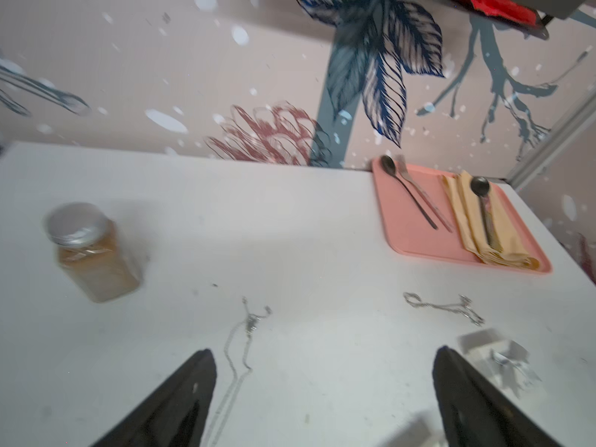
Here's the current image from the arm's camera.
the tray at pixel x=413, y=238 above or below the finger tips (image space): Above.
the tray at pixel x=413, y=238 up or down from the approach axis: Down.
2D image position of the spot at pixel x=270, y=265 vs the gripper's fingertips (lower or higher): Higher.
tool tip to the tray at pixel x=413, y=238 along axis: 14.4 inches.
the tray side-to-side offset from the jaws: Right 7.0 inches.
